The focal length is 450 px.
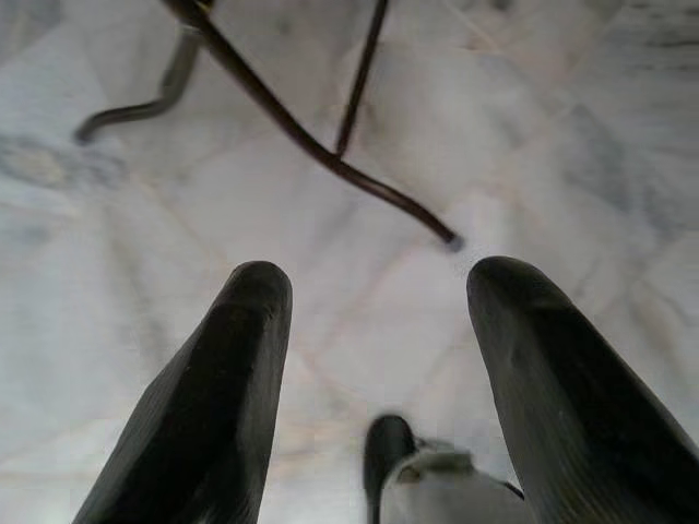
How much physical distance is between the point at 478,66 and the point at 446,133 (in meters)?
0.171

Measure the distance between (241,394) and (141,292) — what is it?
66.3 cm

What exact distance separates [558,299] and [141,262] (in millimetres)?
682

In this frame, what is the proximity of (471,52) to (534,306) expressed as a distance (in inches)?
34.46

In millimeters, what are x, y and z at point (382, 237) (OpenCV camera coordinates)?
(51, -36, 676)

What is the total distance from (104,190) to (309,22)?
1.569 feet

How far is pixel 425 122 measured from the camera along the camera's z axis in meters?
0.774

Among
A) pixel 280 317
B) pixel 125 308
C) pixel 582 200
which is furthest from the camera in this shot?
pixel 582 200

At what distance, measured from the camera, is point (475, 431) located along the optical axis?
60.9 centimetres

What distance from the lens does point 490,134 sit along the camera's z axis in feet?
2.559

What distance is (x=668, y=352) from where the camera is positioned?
0.628 metres

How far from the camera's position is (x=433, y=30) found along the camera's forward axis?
2.744 ft

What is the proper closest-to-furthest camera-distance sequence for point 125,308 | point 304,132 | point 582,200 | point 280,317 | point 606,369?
point 606,369 → point 280,317 → point 304,132 → point 125,308 → point 582,200

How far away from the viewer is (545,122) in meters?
0.806

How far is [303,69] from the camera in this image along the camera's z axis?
31.60 inches

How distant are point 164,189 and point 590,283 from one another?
0.677 metres

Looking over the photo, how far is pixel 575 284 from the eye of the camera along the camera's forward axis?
2.191 feet

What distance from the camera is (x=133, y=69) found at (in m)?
0.800

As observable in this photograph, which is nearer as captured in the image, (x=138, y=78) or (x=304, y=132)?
(x=304, y=132)

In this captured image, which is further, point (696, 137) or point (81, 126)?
point (696, 137)

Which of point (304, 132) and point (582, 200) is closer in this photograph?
point (304, 132)

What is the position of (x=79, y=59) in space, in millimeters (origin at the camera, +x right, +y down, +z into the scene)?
(-493, -369, 810)

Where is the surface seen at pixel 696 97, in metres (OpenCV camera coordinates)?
(0.669, -0.314, 0.844)
